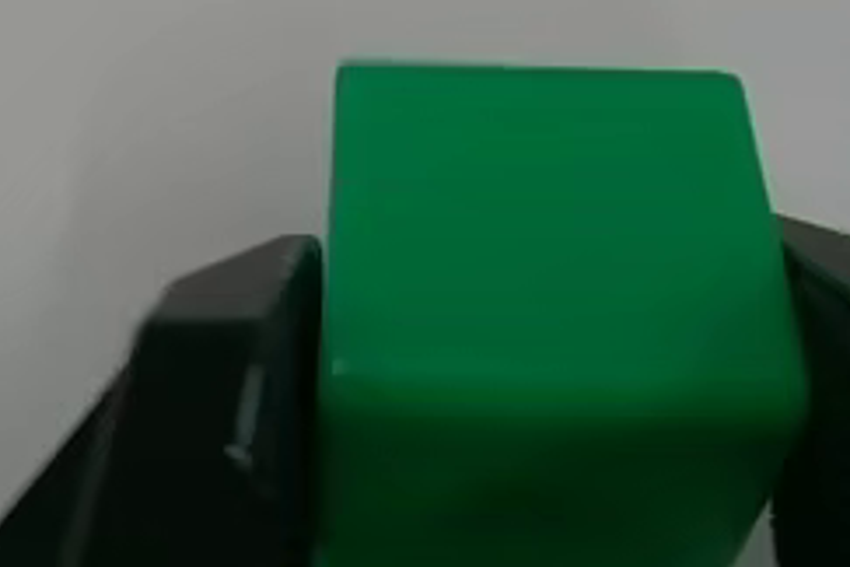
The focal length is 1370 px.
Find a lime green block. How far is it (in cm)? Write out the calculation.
Position in the image: (557, 320)
Endpoints: (325, 334), (800, 347)
Span in pixels = sqrt((800 - 325)**2 + (347 - 334)**2) = 475 px
Actual span ~ 2.7 cm
Depth = focal length * actual span / span in pixels = 1370 * 2.7 / 475 = 7.8 cm
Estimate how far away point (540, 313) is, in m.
0.079
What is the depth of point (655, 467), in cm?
8.0
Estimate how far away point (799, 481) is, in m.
0.082
